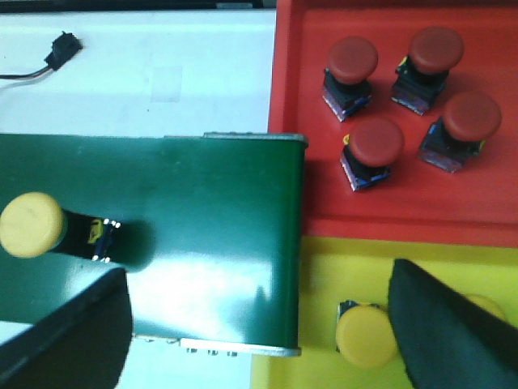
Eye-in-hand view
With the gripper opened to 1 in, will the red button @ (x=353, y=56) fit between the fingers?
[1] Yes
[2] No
2
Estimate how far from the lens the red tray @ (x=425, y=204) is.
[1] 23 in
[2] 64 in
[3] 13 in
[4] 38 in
3
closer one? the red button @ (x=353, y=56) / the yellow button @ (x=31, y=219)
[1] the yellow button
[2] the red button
1
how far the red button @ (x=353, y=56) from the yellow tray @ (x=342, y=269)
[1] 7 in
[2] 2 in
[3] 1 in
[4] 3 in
1
